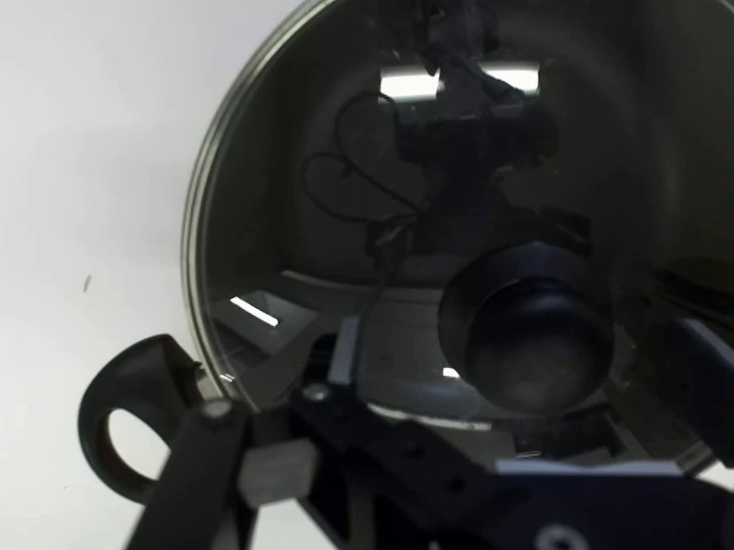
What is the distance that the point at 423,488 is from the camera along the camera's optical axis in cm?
8.4

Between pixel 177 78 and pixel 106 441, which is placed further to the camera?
pixel 177 78

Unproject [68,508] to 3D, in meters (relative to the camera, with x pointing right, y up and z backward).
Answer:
(-0.214, -0.169, -0.423)

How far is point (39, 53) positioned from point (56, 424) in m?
0.236

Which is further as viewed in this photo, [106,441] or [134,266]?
[134,266]

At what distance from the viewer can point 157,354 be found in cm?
25.5

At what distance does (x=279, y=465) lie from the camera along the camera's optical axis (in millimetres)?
112

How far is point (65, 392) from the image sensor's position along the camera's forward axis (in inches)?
15.00

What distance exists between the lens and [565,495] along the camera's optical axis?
0.088 m

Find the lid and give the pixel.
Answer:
(519, 205)

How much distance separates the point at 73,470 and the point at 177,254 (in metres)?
0.189

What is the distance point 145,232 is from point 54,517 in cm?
24.4

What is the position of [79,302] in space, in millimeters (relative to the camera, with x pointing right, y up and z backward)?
(-173, -17, -353)

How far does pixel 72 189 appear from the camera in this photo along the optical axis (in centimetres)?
32.5

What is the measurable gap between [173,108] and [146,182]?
4.5 cm

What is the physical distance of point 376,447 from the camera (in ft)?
0.306

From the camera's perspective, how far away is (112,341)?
1.192 feet
